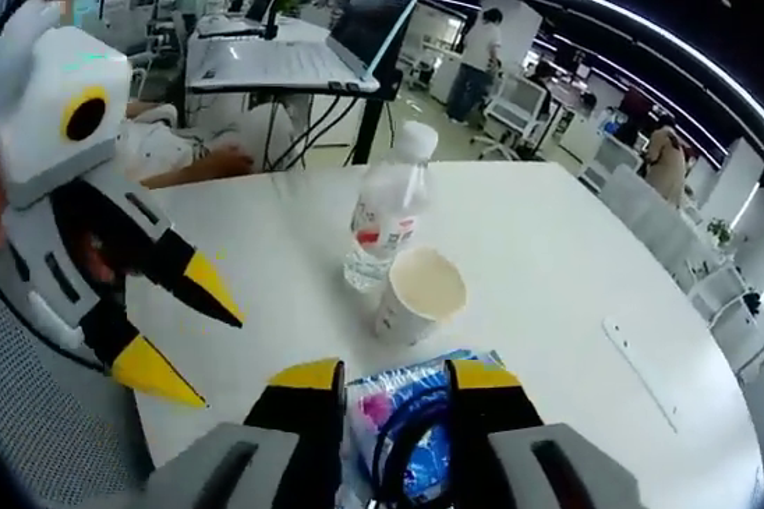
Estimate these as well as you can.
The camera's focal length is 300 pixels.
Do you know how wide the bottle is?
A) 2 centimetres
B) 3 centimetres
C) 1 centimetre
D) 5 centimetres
D)
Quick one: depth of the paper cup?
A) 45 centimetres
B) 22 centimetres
B)
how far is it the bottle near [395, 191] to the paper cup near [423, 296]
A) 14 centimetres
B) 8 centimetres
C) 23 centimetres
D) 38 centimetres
B)
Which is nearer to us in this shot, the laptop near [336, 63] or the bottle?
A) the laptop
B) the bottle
B)
